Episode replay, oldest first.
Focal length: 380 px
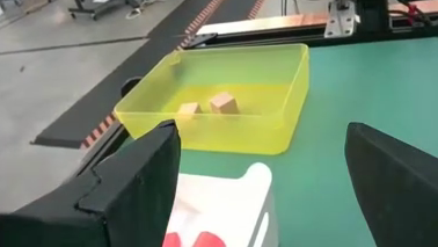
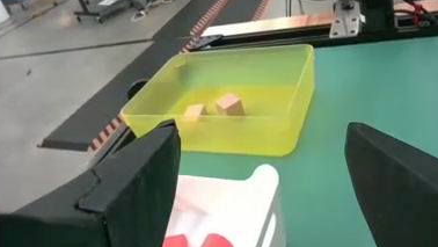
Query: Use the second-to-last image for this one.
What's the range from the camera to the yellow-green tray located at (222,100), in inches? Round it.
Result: 22 inches
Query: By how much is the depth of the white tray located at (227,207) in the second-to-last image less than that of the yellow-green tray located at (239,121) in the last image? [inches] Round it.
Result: 3 inches
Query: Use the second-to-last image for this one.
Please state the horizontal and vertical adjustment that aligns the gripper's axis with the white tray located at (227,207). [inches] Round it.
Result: Left by 1 inch and down by 8 inches
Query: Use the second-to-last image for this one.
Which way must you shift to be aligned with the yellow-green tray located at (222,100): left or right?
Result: Left
